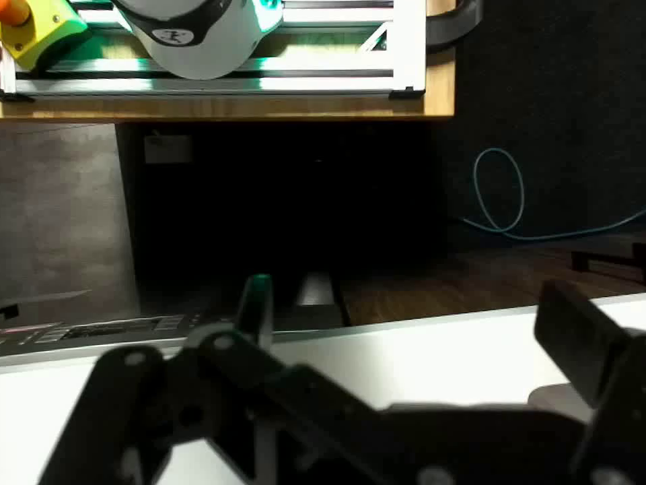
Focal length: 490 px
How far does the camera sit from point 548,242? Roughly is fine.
Approx. 136 cm
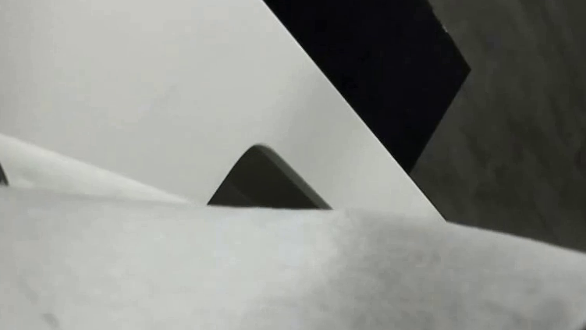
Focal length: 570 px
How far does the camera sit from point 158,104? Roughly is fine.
Approx. 40 cm
